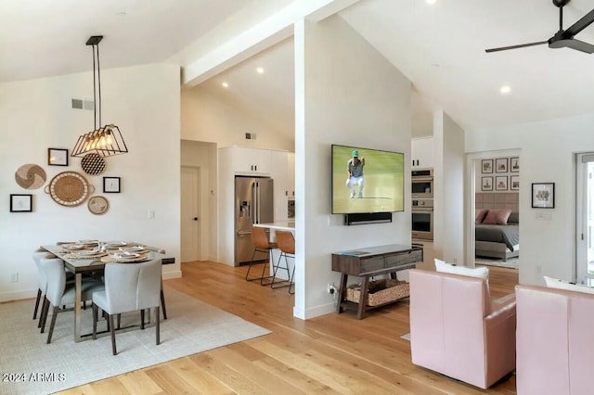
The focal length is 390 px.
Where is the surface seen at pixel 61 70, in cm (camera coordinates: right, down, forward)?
(-313, -170, 523)

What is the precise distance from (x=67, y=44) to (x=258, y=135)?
4628 mm

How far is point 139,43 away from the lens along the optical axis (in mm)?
5035

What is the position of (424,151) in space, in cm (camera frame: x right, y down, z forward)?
(225, -81, 693)

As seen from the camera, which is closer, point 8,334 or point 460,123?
point 8,334

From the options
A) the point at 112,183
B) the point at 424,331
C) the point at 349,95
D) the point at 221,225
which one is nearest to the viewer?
the point at 424,331

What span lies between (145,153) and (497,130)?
5.69 metres

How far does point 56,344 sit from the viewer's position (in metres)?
3.58

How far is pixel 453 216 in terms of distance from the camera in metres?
6.61

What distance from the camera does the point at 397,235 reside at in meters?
5.60

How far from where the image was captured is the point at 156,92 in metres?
6.32

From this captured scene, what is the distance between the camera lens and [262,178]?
26.5 ft

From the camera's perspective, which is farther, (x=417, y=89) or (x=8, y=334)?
(x=417, y=89)

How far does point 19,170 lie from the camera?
514 centimetres

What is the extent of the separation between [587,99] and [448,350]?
426cm

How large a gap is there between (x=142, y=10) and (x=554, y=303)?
14.2ft

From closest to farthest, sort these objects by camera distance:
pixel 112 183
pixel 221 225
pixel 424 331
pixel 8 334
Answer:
1. pixel 424 331
2. pixel 8 334
3. pixel 112 183
4. pixel 221 225

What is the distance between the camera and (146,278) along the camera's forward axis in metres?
3.50

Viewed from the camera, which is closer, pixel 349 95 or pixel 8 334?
pixel 8 334

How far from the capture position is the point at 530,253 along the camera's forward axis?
5.92 metres

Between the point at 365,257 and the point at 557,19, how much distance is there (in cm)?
313

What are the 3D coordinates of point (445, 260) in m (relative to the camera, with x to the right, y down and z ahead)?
(2.50, 1.05, 6.59)

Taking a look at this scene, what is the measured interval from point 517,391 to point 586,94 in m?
4.26
